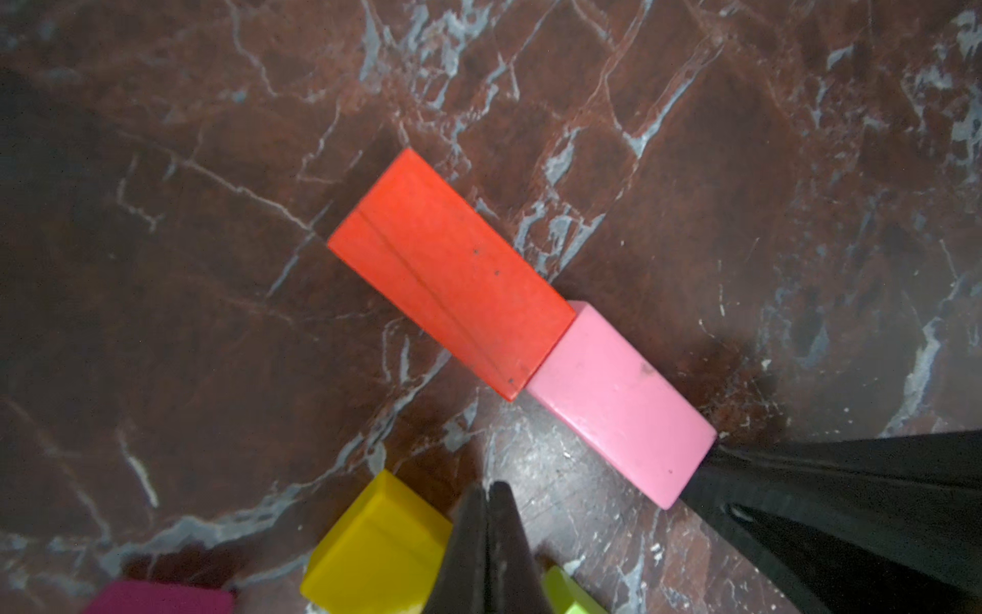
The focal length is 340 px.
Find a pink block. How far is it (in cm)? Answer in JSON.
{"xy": [622, 403], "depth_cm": 9.9}
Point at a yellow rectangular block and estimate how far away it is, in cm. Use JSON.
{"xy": [378, 548], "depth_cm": 8.7}
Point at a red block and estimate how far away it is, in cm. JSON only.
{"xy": [452, 270], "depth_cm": 8.6}
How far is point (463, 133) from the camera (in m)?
0.10
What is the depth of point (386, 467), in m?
0.10
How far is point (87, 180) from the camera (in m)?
0.08
